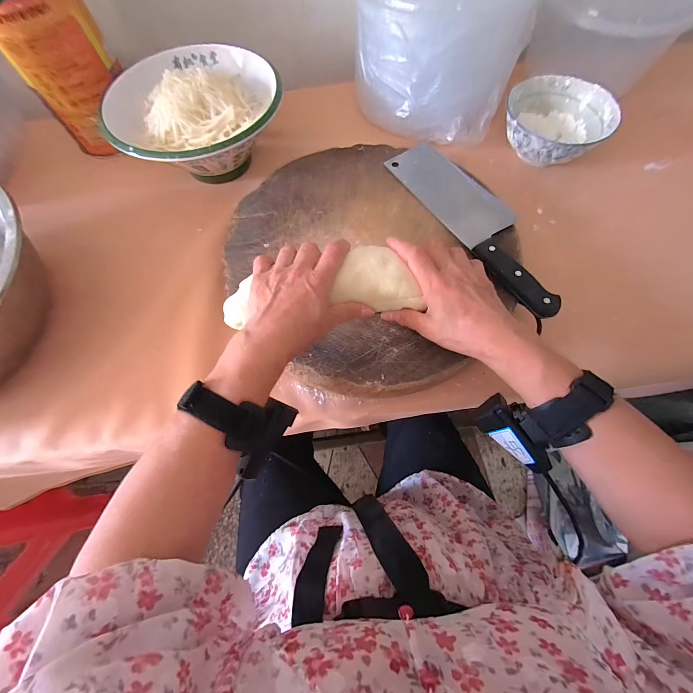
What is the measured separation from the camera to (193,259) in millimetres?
415

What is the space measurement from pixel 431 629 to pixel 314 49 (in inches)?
32.40

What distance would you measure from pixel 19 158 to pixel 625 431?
0.852 metres

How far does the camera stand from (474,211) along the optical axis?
0.385 metres

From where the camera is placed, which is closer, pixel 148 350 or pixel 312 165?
pixel 148 350

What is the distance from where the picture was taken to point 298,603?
0.272 m

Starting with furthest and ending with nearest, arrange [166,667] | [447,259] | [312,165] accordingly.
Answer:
[312,165] > [447,259] > [166,667]

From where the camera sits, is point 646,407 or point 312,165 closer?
point 312,165

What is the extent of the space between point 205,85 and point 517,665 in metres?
0.631

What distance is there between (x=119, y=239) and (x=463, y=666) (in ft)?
1.852

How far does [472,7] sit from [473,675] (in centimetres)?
64.6

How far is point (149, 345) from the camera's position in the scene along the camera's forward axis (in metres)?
0.384

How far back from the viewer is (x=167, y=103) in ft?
1.272

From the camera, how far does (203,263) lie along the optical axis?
413mm

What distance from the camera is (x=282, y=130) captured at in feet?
1.773

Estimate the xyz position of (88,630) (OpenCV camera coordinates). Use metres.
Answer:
(-0.128, 0.142, 0.152)

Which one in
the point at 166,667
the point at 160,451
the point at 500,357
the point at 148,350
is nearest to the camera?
the point at 166,667

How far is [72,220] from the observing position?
427mm

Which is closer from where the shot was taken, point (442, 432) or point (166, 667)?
point (166, 667)

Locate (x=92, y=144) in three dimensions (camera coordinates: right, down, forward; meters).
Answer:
(-0.409, -0.325, 0.490)

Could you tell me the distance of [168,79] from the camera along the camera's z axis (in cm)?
40.1

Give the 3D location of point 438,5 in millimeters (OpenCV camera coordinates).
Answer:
(116, -431, 385)

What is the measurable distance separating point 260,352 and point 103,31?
64.4cm
